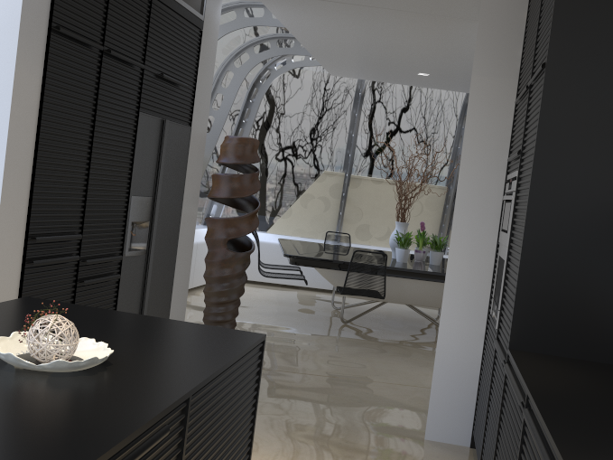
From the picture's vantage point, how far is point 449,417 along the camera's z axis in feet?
16.1

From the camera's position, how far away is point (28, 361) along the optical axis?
6.89 ft

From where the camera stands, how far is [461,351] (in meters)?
4.90

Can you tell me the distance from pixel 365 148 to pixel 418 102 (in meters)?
1.00

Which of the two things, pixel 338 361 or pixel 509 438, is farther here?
pixel 338 361

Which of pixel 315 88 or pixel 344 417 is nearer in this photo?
pixel 344 417

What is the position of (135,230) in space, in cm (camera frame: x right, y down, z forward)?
(-118, 0, 553)

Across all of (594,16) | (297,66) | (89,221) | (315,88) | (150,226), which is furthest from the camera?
(315,88)

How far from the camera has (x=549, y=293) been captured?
343cm

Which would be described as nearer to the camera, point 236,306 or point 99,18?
point 99,18

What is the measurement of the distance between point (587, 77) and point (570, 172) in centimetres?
40

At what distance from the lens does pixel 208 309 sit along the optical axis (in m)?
7.13

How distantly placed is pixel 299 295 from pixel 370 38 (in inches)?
173

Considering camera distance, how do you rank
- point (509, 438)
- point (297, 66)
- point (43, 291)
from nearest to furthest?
1. point (509, 438)
2. point (43, 291)
3. point (297, 66)

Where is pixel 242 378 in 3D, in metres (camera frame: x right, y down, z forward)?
(-0.22, 0.52, 2.81)

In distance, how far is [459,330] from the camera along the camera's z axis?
490 cm

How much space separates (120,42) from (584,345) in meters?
3.11

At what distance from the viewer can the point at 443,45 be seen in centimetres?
738

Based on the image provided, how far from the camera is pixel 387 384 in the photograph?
20.6ft

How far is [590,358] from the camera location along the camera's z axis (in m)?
3.41

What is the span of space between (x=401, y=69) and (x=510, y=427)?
6376 mm

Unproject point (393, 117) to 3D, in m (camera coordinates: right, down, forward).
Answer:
(1.24, -1.62, 11.46)

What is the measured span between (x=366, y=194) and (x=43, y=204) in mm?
7967
